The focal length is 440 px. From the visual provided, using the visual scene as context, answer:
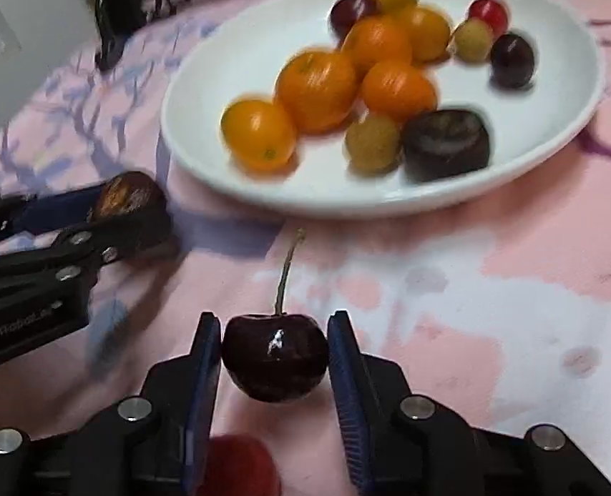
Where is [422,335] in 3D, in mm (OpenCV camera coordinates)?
(42, 32, 153)

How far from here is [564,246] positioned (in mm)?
156

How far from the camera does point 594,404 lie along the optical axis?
0.381ft

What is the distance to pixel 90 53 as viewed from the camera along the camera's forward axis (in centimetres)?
47.7

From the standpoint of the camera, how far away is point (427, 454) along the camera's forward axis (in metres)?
0.070

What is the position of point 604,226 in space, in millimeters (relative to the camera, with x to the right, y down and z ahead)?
(126, -6, 154)

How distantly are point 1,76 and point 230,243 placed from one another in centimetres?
127.7

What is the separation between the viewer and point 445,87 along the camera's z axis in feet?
0.750

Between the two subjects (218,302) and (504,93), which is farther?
(504,93)

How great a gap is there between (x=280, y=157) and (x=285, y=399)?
115 mm

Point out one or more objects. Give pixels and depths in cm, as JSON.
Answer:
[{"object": "red fruit", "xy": [237, 484], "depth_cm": 11.4}, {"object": "dark cherry", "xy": [275, 352], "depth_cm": 11.8}, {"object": "mangosteen", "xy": [130, 195], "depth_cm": 19.1}, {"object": "plate", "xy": [255, 48], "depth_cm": 29.5}]

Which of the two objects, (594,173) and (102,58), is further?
(102,58)

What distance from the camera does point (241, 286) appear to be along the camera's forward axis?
0.189 m

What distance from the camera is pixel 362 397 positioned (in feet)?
0.285

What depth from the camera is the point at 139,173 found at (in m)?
0.201

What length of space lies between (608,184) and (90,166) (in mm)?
326

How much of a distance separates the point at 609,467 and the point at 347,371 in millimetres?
97

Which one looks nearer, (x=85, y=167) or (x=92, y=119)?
(x=85, y=167)
